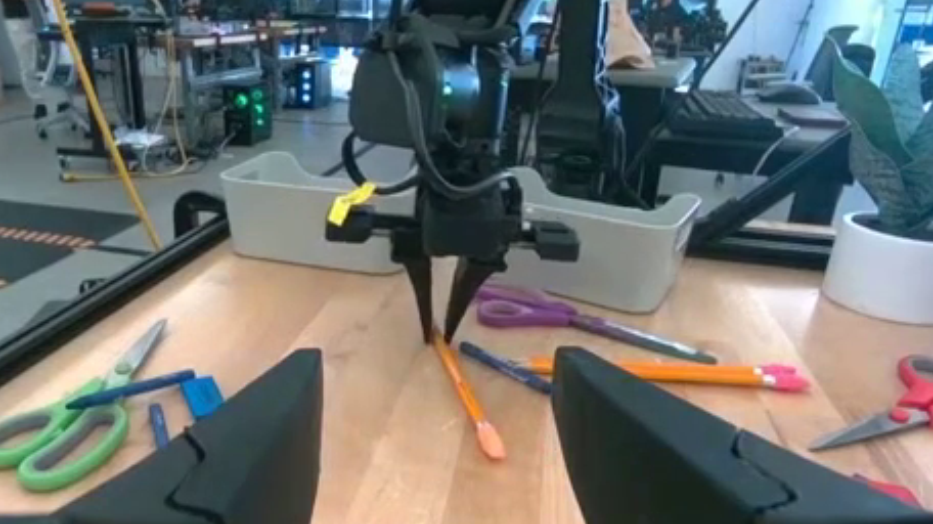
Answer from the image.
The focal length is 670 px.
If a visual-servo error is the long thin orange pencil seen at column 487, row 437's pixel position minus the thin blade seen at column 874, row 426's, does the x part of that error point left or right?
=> Left
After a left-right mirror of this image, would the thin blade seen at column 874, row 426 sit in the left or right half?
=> Left
